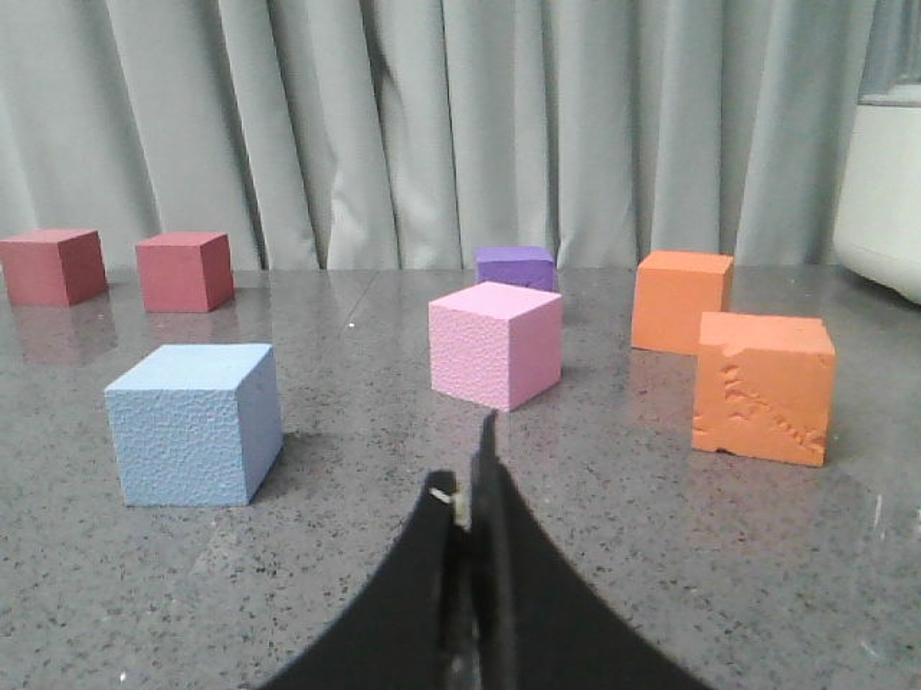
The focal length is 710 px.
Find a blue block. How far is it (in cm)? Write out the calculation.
Location: (193, 413)
Edges: (112, 427), (281, 423)
Apparent size = sqrt((281 - 112)^2 + (427 - 423)^2) = 169 px
Physical size: about 8.2 cm
Depth = focal length * physical size / apparent size = 710 * 8.2 / 169 = 34.4 cm
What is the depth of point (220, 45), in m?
0.727
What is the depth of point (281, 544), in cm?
30.6
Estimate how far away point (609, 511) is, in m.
0.324
